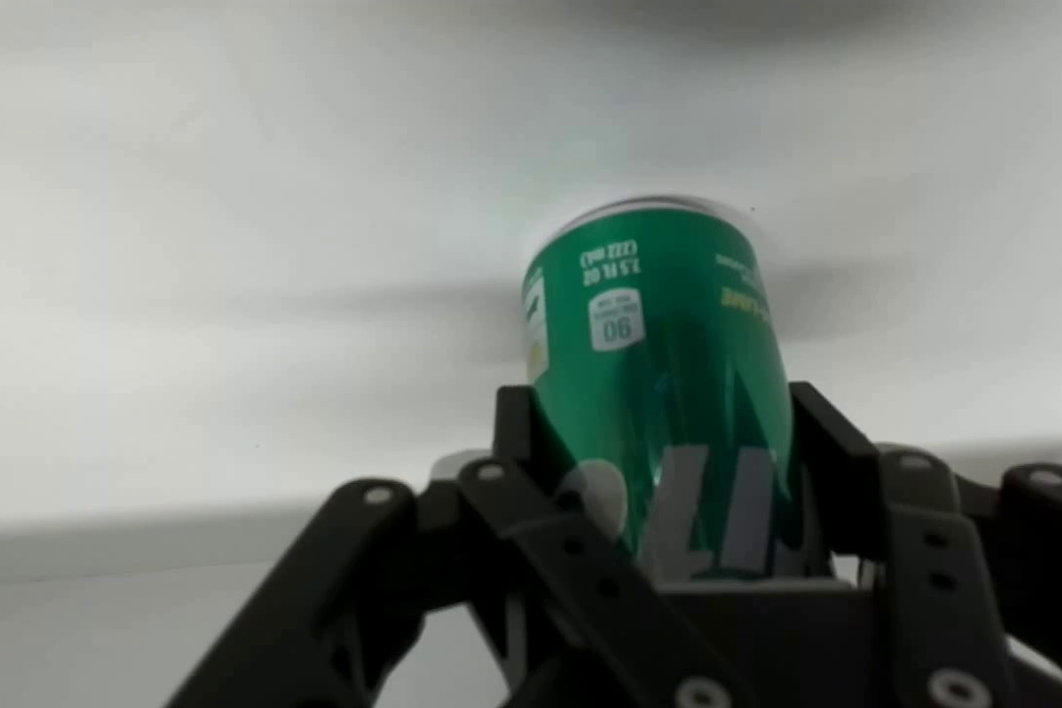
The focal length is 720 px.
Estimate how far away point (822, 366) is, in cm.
24.1
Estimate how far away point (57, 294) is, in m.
0.174
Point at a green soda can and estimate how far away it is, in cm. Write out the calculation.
Location: (655, 367)
Edges: (545, 428), (782, 370)
Apparent size = √((782 - 545)² + (428 - 370)²) = 244 px
Real size ≈ 4.9 cm
Distance = focal length · real size / apparent size = 720 · 4.9 / 244 = 14.5 cm
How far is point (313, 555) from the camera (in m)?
0.102
